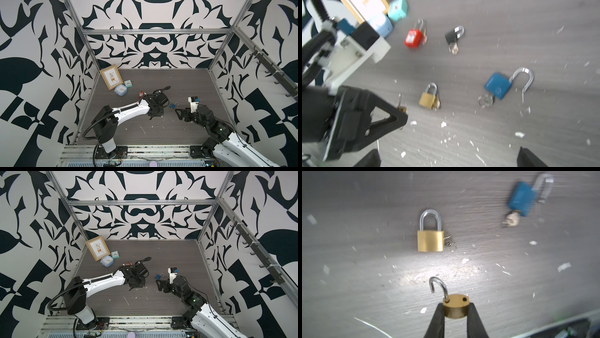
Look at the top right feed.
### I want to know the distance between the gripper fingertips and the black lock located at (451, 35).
About 30.4 cm straight-line.

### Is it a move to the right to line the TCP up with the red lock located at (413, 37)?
no

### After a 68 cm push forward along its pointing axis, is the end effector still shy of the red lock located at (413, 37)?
no

